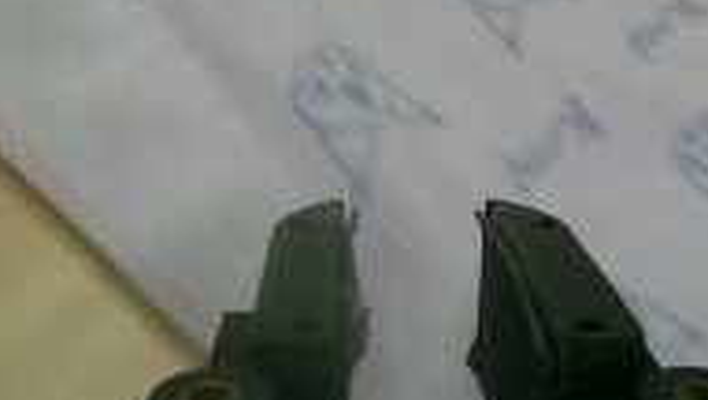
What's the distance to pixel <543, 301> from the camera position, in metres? Approximately 0.080m.
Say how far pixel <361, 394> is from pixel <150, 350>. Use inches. Approximately 1.2in.
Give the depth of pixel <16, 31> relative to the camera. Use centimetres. Approximately 12.7cm.
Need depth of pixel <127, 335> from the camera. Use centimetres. Approximately 11.3cm.
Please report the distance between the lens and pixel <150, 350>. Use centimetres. Approximately 10.9cm.
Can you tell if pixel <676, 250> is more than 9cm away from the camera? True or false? True.
